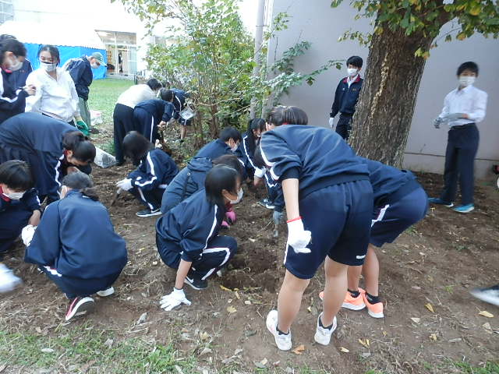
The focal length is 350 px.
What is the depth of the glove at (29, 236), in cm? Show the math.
Endpoints: (32, 225), (25, 246)
Physical span ≈ 14.0 cm
Apparent span = √((32 - 25)² + (246 - 225)²) = 22 px
Depth = focal length × physical span / apparent span = 350 × 14.0 / 22 = 222.7 cm
